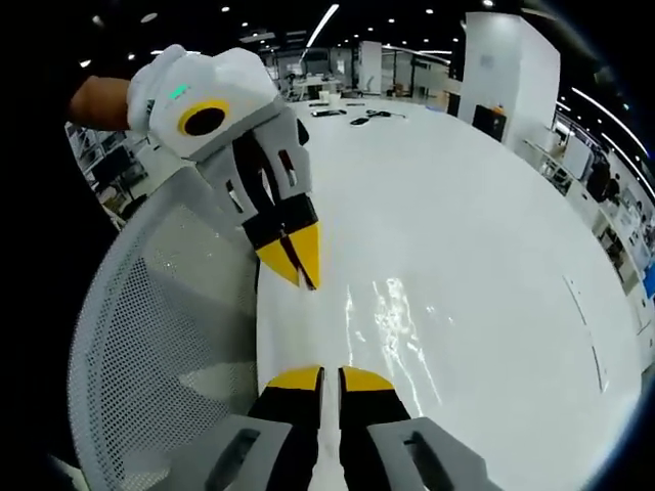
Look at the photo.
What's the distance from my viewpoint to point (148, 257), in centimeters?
17.7 cm.
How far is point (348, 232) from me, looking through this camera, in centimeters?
33.0 cm.
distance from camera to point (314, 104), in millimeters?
1079 mm.
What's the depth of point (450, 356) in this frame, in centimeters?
20.3 cm.
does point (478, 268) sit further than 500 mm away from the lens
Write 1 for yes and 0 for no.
0
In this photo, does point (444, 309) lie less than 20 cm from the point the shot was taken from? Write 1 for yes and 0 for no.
0
